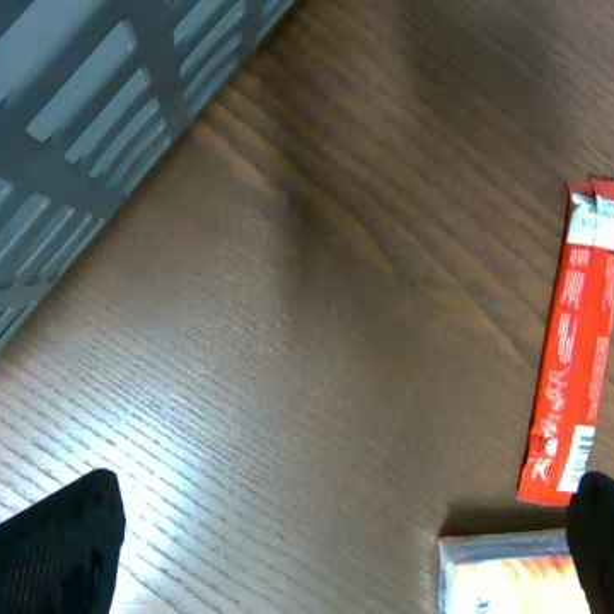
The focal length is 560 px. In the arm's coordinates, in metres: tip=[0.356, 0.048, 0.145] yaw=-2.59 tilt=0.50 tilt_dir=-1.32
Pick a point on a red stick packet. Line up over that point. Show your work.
Red stick packet: at (601, 196)
Spot straight below the gripper: (282, 388)
Gap right in the image ≈ 0.147 m
Gap up in the image ≈ 0.090 m
Image right, in the arm's axes = (cos(yaw), sin(yaw)) = (cos(-2.59), sin(-2.59)) = (-0.852, -0.524)
Image up, in the arm's axes = (-sin(yaw), cos(yaw)) = (0.524, -0.852)
Move = gap right × image right + gap up × image up = 0.147 × (-0.852, -0.524) + 0.090 × (0.524, -0.852) = (-0.078, -0.154) m
New position = tip + move = (0.356, 0.048) + (-0.078, -0.154) = (0.278, -0.106) m
Distance to move = √((-0.078)² + (-0.154)²) = 0.173 m
Lined up to begin with (within 0.02 m)? 0.173 ≥ 0.02, so no
